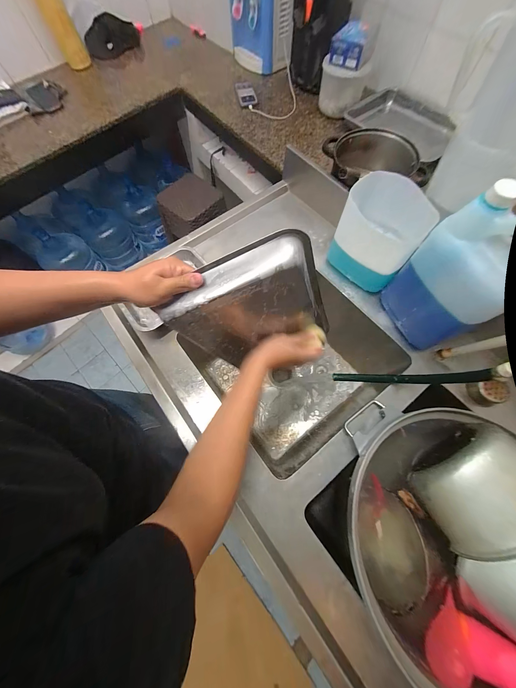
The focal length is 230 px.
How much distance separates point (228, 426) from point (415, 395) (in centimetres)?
44.8

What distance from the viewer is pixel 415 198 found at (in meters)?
0.498

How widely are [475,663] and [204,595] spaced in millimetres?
1170

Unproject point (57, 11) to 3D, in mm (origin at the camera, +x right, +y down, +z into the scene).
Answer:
(-891, -1477, 1017)

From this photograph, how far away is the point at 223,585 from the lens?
1119 millimetres

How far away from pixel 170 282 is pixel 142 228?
1502 millimetres

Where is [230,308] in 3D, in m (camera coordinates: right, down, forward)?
(-0.044, -0.058, 0.370)

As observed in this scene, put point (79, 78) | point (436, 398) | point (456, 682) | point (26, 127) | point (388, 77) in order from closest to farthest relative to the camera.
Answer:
point (456, 682) < point (436, 398) < point (388, 77) < point (26, 127) < point (79, 78)

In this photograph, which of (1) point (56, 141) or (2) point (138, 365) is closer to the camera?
(2) point (138, 365)

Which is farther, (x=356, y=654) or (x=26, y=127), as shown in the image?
(x=26, y=127)

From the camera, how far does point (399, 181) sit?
49.0 cm

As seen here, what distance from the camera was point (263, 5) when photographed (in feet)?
3.081

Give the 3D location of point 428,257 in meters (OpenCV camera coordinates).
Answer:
(0.342, -0.174, 0.460)

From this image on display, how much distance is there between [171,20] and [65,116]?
0.973 m

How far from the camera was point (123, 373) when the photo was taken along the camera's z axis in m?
1.473

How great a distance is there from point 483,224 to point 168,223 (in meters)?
1.346

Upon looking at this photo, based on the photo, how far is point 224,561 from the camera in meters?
1.166

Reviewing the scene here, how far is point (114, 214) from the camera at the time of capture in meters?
1.461

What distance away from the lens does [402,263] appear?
516 mm

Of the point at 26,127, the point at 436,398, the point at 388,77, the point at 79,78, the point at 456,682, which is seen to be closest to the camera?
the point at 456,682

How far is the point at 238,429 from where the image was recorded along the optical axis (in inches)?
14.90

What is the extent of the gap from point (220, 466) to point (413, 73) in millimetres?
1427

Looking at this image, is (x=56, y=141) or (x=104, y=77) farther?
(x=104, y=77)
